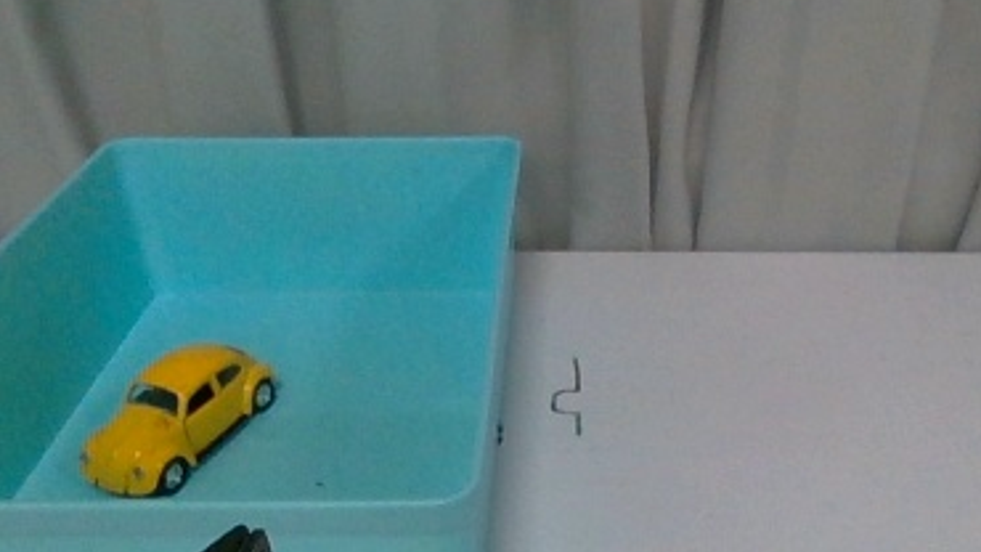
### Looking at this picture, how long is the toy at x=184, y=404?
8.8 cm

### what is distance of the toy at x=184, y=404 to the camera
48.3 cm

### Quick one: is the toy at x=184, y=404 under 1.8 cm wide? True or false?
False

